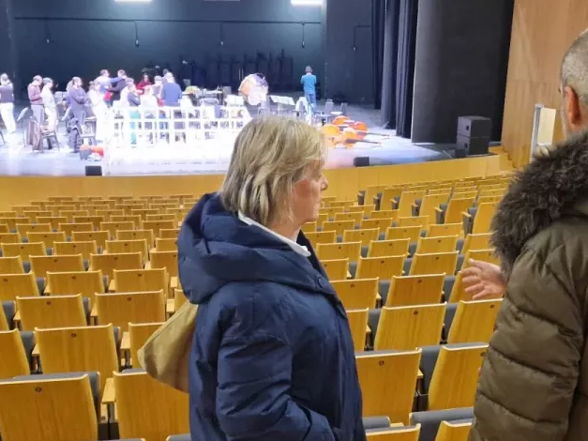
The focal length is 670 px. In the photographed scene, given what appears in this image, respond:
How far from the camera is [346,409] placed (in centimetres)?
140

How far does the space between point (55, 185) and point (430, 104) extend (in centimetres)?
777

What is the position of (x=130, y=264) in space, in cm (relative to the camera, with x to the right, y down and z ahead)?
(-127, 34, 529)

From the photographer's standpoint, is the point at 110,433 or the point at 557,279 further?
the point at 110,433

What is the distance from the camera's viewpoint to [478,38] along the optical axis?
14029mm

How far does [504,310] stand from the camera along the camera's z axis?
112 centimetres

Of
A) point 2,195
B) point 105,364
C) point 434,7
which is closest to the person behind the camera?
point 105,364

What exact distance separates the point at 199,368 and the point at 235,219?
0.31 metres

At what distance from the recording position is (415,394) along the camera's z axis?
340 cm

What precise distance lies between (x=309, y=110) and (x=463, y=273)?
14.4 m

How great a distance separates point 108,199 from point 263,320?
991 centimetres

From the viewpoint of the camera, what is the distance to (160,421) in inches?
116

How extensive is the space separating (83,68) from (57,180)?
1052 cm

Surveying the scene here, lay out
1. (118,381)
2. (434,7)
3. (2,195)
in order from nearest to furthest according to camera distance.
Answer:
1. (118,381)
2. (2,195)
3. (434,7)

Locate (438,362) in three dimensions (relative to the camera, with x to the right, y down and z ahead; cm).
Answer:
(67, 65, 305)

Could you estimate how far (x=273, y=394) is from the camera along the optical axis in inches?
49.4

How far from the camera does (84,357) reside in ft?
11.3

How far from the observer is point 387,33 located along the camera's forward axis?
1653 centimetres

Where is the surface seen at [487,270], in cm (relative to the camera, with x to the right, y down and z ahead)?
(41, 11, 139)

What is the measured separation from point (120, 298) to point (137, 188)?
7.51 meters

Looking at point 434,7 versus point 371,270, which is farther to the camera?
point 434,7

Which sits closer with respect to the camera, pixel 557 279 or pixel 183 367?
pixel 557 279

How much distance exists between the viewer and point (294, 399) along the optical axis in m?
1.34
